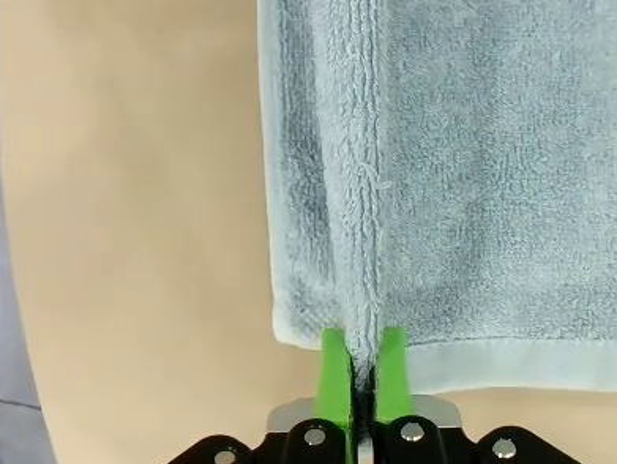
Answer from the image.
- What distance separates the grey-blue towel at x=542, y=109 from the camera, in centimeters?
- 16.7 cm.
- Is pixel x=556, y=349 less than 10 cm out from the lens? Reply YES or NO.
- NO.
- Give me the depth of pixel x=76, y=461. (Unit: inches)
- 10.2 in.
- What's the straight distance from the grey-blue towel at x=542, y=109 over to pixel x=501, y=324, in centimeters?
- 7.4 cm.
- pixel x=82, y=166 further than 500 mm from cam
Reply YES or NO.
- NO.
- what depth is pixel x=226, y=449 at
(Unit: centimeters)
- 10.3 cm.
